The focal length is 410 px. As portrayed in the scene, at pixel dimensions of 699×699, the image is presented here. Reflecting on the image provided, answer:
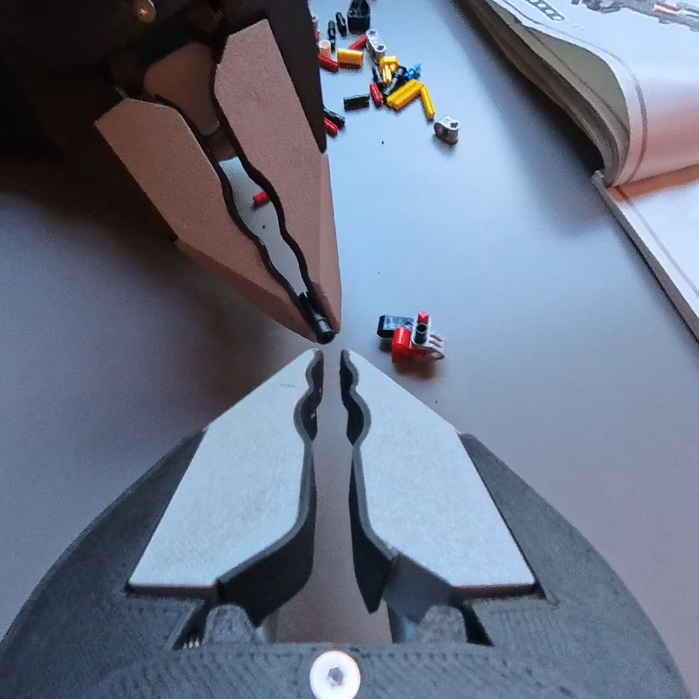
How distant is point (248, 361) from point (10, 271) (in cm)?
15.4

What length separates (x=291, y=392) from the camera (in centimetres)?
10.9

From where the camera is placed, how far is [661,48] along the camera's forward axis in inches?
9.15

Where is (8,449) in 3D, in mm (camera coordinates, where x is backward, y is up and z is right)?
(-183, -48, -160)

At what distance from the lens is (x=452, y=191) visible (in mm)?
237

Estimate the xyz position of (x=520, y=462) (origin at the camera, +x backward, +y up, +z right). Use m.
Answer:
(-0.169, -0.048, 0.070)

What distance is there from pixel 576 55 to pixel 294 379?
22.6cm

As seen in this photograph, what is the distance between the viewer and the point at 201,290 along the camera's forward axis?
218mm

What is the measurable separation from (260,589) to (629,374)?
18.3 centimetres

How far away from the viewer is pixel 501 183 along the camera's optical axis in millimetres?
237

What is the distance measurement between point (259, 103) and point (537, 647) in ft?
0.524

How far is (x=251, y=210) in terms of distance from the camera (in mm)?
240

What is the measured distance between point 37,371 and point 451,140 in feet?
0.830

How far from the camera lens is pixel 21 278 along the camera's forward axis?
22.8cm

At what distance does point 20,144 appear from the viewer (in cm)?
26.0

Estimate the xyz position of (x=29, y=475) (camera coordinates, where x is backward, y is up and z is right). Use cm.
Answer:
(-17.7, -5.8, -14.6)

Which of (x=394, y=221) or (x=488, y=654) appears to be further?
(x=394, y=221)

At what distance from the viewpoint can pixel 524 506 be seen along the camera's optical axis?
0.076m

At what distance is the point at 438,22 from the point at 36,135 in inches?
10.38
